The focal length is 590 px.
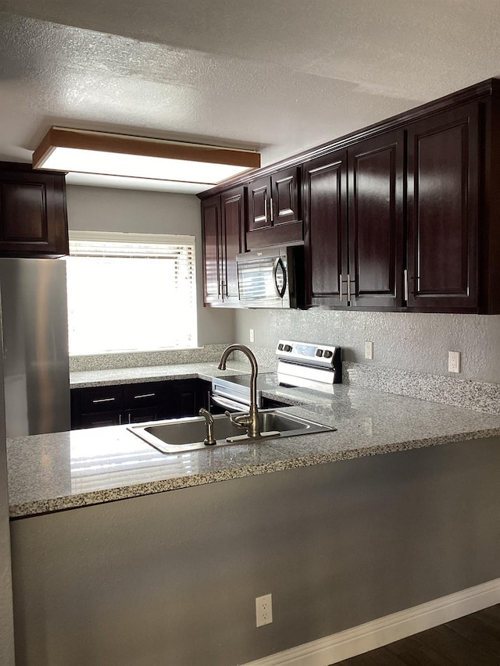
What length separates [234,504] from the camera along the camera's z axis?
2141mm

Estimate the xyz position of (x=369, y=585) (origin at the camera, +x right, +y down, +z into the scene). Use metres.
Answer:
(0.50, 1.05, 2.44)

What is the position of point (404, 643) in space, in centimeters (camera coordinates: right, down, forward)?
(64, 130, 245)

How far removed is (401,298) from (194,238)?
96.1 inches

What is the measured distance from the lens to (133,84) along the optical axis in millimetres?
2232

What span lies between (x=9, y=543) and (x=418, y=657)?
1.67 metres

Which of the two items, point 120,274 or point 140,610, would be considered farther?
point 120,274

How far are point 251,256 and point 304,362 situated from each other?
2.62ft

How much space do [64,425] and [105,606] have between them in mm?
1930

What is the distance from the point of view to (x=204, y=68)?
208cm

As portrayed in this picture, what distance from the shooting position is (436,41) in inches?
74.5

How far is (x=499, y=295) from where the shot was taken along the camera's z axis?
2.39 metres

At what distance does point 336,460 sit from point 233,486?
39 cm

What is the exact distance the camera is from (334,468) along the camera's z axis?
232 centimetres

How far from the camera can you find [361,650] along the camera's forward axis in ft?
7.89

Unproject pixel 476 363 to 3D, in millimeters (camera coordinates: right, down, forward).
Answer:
(1081, 146, 2811)

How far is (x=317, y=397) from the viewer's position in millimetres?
3301

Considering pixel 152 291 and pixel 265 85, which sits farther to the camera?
pixel 152 291

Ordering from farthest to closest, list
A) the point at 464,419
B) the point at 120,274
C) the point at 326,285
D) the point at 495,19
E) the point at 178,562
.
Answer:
the point at 120,274, the point at 326,285, the point at 464,419, the point at 178,562, the point at 495,19

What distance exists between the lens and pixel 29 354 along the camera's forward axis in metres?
3.60

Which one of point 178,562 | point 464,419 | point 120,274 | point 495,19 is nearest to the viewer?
point 495,19

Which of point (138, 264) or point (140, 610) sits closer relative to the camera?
point (140, 610)

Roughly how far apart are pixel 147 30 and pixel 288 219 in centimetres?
191
